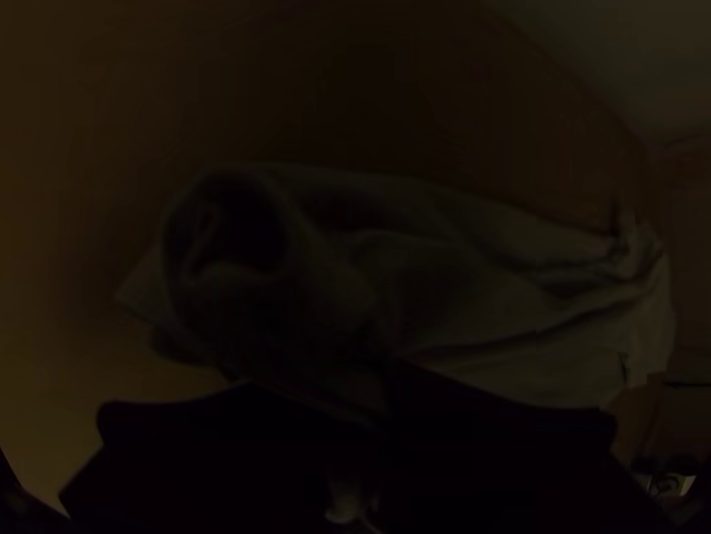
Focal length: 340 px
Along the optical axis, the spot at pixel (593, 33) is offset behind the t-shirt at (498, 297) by 9.7cm.
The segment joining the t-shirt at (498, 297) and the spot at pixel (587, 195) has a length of 19.9cm.
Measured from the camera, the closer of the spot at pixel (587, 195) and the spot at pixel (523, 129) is the spot at pixel (523, 129).
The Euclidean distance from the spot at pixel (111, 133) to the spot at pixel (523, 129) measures 25.6cm.
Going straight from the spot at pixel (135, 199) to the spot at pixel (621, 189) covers 50.0cm.
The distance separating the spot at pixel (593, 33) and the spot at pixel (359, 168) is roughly 39.5cm.
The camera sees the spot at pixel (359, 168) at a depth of 14.2cm.
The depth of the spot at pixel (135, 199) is 10.0cm.
